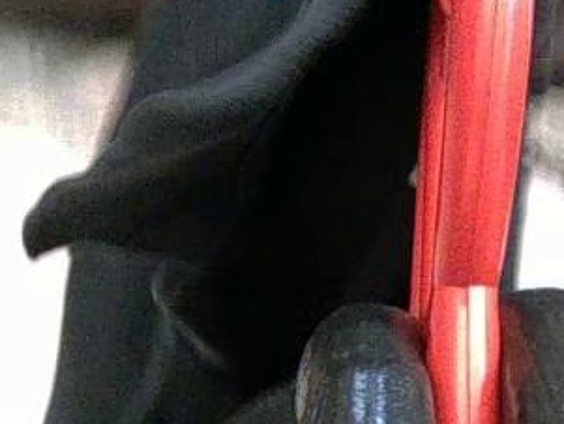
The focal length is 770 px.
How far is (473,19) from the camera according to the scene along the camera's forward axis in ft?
0.263

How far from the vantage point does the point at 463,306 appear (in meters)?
0.079

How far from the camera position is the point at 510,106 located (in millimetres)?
79

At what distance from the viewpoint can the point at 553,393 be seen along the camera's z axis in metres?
0.066

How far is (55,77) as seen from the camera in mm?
1189

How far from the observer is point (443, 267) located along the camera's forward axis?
0.082 m

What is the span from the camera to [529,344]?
0.074 m

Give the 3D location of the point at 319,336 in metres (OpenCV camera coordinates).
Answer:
(0.004, 0.014, 0.084)

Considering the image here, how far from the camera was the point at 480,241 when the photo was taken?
8.0 centimetres

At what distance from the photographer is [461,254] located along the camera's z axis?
8.0 cm
